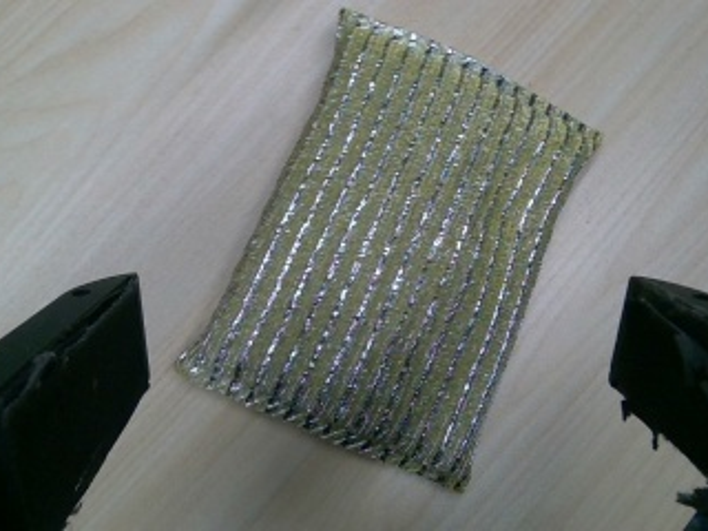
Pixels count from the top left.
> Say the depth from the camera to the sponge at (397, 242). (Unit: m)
Looks like 0.155 meters.
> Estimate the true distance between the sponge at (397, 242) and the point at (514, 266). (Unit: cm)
I get 4.0 centimeters.
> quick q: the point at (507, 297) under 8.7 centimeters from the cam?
no
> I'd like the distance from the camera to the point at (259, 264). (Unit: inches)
5.9 inches.
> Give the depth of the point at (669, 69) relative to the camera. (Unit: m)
Around 0.179 meters.
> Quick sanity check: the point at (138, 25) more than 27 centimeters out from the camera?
no
